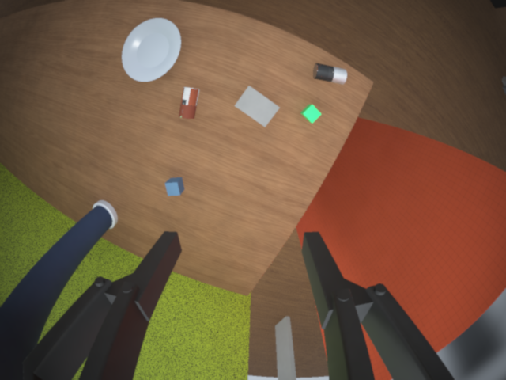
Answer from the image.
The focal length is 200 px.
### How far from the camera would you say the block @ column 257, row 106 is, in cm? Digits only.
34.7

### The gripper should point straight at the block @ column 257, row 106. How far must it move in each in-plane direction, in cm? Digits only. Positive means left and up.
(-0.9, +7.4)

### Horizontal alignment with the block @ column 311, row 113 requires moving which way, left or right?
right

### how far should the hand go to the side and up or down to be in front of the battery @ column 330, row 74
(Unit: cm) Digits only. Positive means left and up.
(-14.5, +14.5)

### how much distance between gripper fingers and the block @ column 175, row 186
(Unit: cm) Digits only.
36.6

### how far do my fingers have to go to hit the battery @ column 189, row 103, each way
(Unit: cm) Digits only. Positive means left and up and forward.
(+12.1, +8.5, +30.2)

